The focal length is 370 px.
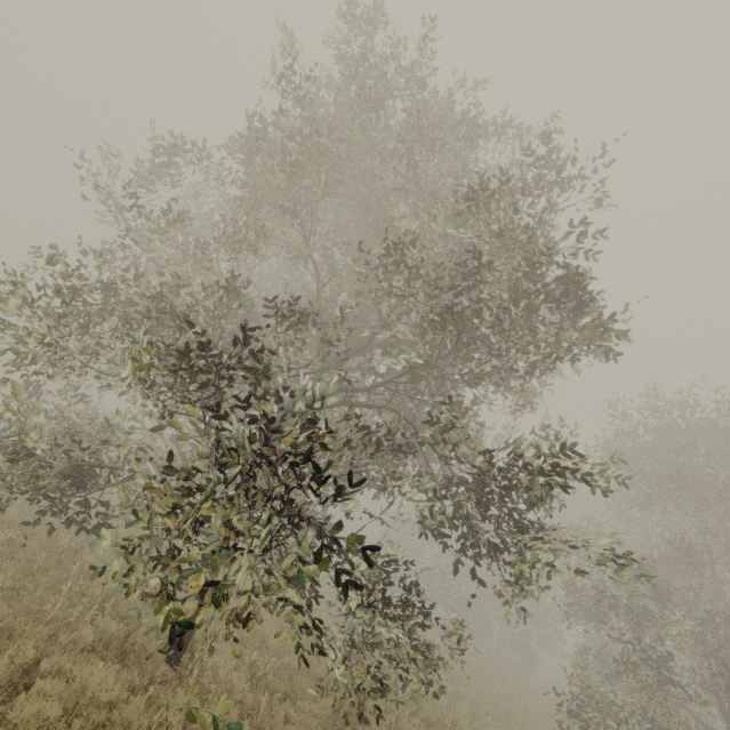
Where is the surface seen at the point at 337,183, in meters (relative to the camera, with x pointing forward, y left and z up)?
(10.05, 0.75, 5.01)

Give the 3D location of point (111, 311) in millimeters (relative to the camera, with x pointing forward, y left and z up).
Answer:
(7345, 5085, 1083)

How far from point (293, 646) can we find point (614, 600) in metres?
10.5

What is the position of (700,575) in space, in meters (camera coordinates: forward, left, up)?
(11.92, -10.97, -6.85)

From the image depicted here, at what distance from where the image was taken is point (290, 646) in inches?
449

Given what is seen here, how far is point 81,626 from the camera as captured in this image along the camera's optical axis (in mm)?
6404

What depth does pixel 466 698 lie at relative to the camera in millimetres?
14123

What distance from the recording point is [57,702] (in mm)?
4561

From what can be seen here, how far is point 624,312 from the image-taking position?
6.58m

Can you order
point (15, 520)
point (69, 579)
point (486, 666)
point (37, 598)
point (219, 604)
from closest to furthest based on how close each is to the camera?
point (219, 604) < point (37, 598) < point (69, 579) < point (15, 520) < point (486, 666)

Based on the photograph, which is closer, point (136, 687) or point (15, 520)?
point (136, 687)

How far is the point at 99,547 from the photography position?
35.9 feet

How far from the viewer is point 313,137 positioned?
29.3 feet

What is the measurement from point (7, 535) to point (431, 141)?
13970 mm

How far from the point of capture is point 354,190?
10809 mm

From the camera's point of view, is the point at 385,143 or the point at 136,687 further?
the point at 385,143

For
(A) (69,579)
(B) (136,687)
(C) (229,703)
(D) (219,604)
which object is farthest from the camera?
(A) (69,579)

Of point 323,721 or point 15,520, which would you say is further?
point 15,520

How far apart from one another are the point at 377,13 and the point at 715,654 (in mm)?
18877

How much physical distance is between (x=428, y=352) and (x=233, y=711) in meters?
7.40

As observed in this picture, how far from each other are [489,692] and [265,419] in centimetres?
1995

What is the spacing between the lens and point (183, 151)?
1024cm
